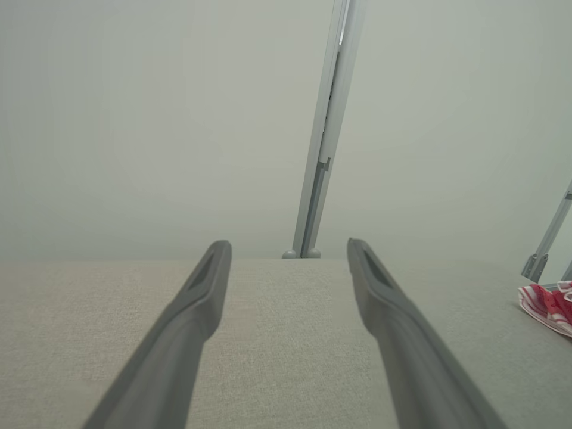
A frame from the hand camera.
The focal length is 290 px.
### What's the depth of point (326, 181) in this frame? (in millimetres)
761 mm.

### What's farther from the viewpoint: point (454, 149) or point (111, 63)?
Point (454, 149).

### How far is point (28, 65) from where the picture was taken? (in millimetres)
507 mm.

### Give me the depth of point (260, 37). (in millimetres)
613 mm.

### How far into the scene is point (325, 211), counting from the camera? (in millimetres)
794 mm.

